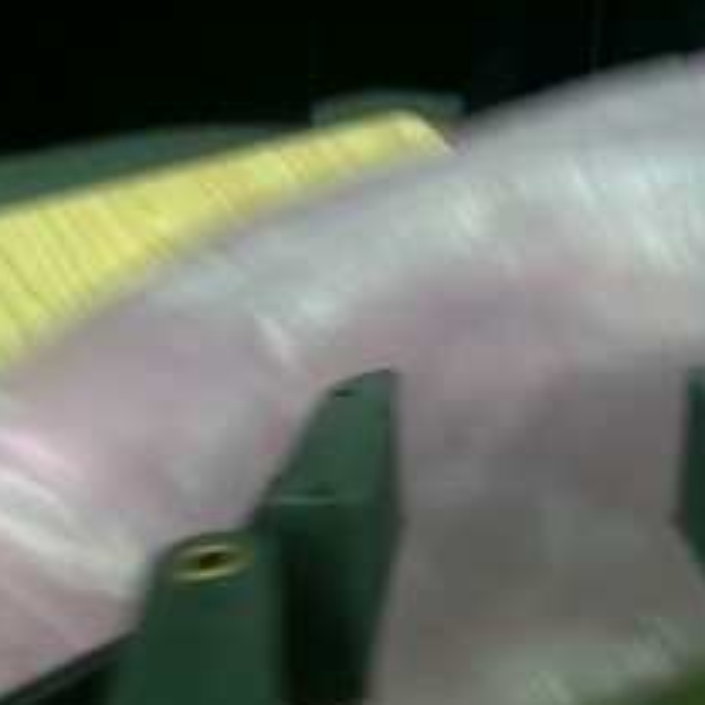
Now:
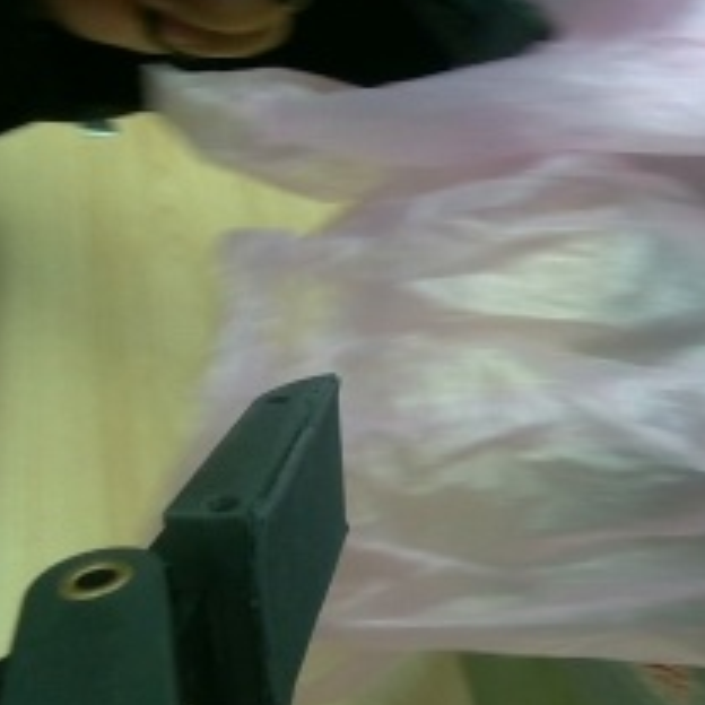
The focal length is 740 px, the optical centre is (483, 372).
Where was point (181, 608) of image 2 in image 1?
on the gripper
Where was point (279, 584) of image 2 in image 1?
on the gripper
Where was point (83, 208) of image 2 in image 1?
out of view
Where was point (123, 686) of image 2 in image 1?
on the gripper
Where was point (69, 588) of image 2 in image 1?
on the gripper
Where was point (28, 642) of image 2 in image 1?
on the gripper
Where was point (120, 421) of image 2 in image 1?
out of view
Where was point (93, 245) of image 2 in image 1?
out of view
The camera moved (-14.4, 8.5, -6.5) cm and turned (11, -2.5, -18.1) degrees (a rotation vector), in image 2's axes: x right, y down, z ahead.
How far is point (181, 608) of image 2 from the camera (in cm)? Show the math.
In image 1: it moves with the camera, so can't triangulate
Depth by eye ≈ 6.6 cm
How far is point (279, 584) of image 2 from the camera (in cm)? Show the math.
In image 1: it moves with the camera, so can't triangulate
Depth by eye ≈ 7.3 cm
